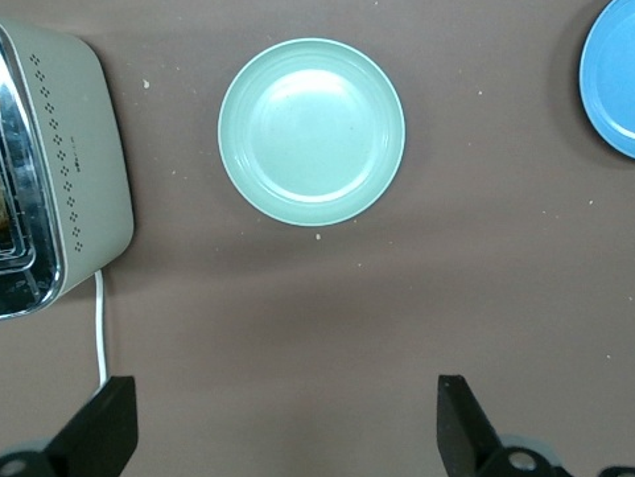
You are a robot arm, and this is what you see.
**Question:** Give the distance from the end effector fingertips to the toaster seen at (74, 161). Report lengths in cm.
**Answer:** 36.2 cm

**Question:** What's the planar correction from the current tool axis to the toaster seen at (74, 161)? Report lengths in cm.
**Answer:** left by 20.7 cm, up by 6.5 cm

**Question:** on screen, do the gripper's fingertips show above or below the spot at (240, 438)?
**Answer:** above

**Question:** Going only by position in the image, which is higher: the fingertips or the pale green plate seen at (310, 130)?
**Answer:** the pale green plate seen at (310, 130)

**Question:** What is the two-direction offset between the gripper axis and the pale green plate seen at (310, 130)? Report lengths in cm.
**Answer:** left by 0.2 cm, up by 9.6 cm

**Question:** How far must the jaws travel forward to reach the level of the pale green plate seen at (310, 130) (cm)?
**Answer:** 40.7 cm

